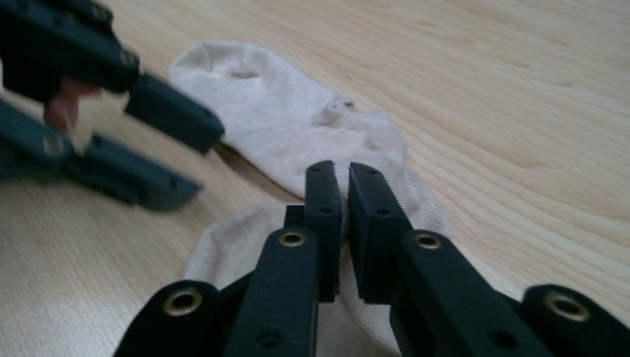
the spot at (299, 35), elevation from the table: 0 inches.
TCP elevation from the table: 2 inches.
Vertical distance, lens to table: 6 inches.
